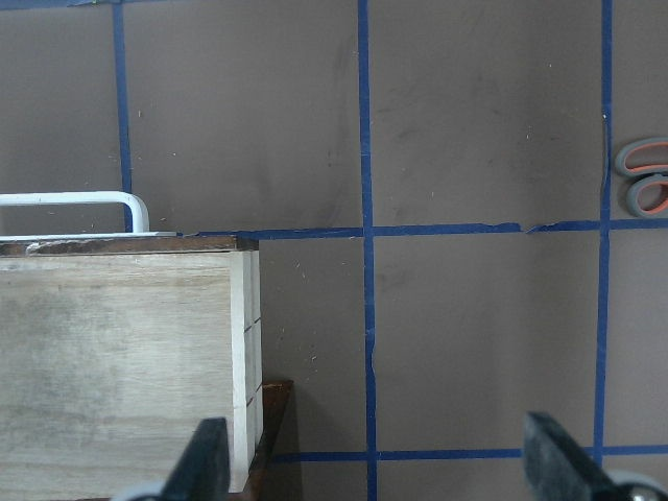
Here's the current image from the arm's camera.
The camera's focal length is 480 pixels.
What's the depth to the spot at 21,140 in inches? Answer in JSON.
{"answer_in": 19.2}

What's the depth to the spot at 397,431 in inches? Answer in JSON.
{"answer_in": 20.1}

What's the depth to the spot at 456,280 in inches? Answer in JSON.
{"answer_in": 19.4}

